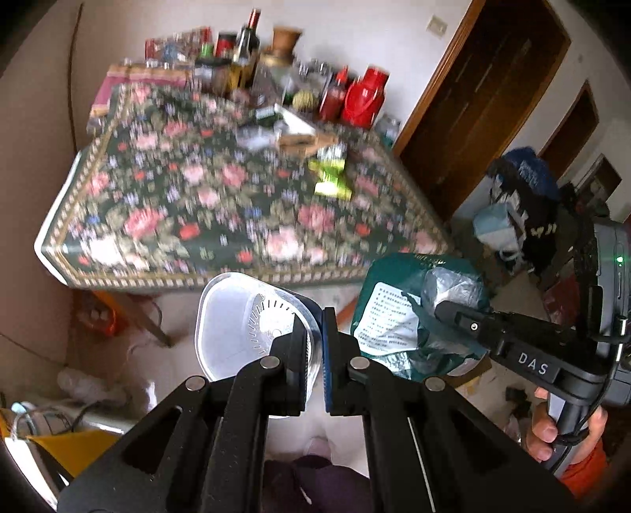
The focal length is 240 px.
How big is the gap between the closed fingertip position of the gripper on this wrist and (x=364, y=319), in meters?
0.092

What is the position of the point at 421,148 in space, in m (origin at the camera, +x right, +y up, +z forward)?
(0.889, 0.884, 1.763)

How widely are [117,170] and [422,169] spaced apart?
204.7 centimetres

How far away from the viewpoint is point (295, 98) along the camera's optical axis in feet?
1.852

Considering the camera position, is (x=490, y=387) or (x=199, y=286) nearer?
(x=199, y=286)

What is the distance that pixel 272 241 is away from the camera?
31.5 centimetres

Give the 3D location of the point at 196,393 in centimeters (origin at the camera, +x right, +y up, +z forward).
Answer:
(-3.8, -4.4, 6.1)

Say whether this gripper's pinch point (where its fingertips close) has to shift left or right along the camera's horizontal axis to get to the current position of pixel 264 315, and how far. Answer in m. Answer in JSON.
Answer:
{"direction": "left", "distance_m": 0.032}

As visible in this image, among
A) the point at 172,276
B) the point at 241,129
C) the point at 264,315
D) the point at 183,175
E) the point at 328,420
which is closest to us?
the point at 264,315

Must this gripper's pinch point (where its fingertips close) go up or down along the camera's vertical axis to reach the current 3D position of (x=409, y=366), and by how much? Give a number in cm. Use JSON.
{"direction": "down", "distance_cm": 5.5}

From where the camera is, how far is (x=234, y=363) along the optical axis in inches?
5.72

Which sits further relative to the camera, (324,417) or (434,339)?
(324,417)

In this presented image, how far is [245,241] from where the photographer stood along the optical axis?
30.5cm

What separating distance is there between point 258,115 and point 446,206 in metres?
1.716

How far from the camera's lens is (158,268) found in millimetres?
286

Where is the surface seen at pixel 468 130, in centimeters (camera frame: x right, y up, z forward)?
(111.0, 89.9, 134.1)

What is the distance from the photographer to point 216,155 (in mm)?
389

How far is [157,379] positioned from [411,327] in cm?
93.5

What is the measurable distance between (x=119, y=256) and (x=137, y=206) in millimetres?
80

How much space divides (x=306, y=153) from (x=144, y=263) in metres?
0.356

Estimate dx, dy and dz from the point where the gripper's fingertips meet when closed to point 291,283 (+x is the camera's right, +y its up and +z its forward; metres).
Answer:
(-0.040, -0.013, 0.268)

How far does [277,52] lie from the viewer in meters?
0.438

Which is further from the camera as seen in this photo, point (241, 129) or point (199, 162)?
point (241, 129)

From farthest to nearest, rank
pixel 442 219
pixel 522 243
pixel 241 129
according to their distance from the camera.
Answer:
pixel 442 219 → pixel 522 243 → pixel 241 129

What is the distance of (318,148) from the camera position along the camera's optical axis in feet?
1.441

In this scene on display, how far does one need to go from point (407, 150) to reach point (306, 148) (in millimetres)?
1802

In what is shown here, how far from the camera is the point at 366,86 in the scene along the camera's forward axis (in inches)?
20.63
